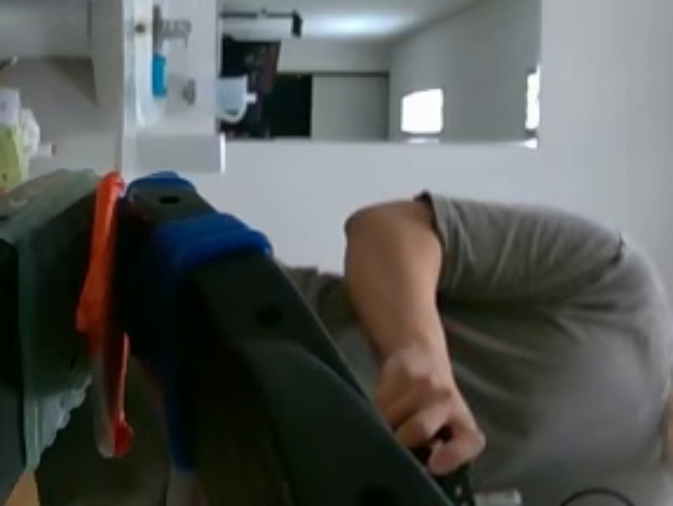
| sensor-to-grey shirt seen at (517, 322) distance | 3.2 ft |
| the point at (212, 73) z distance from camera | 7.8 ft |
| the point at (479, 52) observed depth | 8.6 ft |
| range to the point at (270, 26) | 8.5 ft |
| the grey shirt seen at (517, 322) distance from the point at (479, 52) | 5.9 ft |
